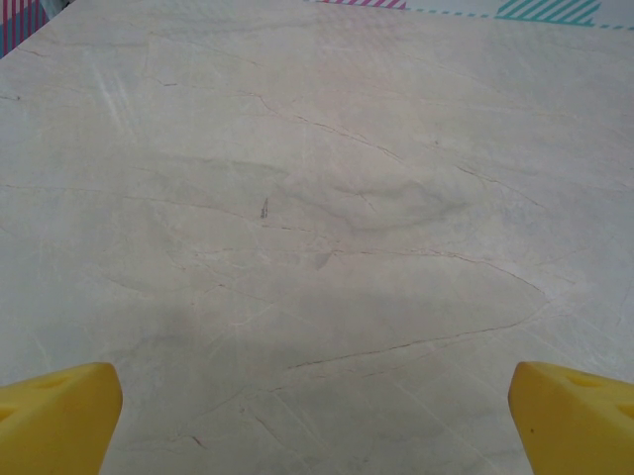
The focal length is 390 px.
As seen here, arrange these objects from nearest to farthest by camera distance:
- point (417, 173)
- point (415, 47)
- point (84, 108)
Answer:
point (417, 173) < point (84, 108) < point (415, 47)

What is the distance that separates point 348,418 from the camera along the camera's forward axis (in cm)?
13.9

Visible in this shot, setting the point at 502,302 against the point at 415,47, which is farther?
the point at 415,47

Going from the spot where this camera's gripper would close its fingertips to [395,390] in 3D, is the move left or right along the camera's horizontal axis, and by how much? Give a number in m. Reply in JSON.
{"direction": "right", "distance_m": 0.031}

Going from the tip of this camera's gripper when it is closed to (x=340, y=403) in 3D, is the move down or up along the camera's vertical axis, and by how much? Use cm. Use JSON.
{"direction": "down", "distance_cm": 2.5}

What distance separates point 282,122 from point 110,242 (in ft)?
0.404

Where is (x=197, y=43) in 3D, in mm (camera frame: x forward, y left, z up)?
(302, 89, 153)

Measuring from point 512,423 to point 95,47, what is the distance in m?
0.355

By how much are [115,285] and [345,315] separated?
0.329ft

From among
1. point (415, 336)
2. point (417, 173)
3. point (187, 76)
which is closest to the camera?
point (415, 336)

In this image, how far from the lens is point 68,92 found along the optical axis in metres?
0.257

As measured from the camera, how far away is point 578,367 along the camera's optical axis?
15.1 cm

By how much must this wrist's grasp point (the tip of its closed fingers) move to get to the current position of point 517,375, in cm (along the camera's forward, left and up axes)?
(-0.2, -4.8, 0.3)

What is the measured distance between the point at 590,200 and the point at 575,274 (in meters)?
0.056

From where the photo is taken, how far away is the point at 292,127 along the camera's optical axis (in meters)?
0.240

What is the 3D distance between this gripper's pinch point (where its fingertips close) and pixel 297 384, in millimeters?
56

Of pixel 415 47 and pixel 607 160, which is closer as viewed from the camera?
pixel 607 160

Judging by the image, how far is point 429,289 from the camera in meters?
0.172

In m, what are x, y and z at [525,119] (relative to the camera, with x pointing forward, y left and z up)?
(0.252, -0.140, 0.078)

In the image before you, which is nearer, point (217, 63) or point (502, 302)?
point (502, 302)

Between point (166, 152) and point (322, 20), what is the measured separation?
201mm

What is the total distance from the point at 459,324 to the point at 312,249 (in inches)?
2.82

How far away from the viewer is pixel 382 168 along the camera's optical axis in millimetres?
219

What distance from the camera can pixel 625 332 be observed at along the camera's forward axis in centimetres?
16.1

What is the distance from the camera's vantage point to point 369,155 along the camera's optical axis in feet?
0.740

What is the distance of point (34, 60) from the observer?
0.280 m

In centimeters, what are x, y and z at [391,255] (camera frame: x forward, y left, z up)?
(18.2, -3.8, -0.8)
